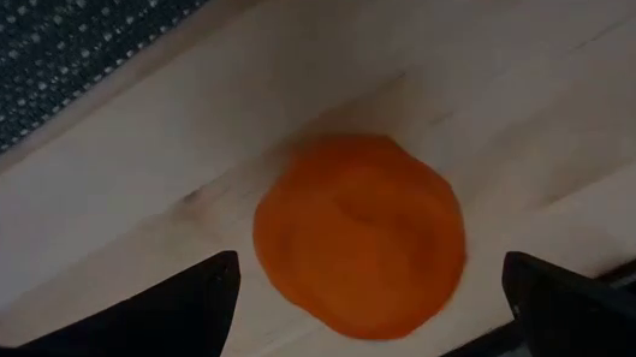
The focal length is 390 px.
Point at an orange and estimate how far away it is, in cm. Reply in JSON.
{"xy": [361, 234], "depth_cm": 11.2}
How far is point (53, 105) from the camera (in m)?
0.146
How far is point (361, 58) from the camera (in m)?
0.151
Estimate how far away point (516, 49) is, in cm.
15.6
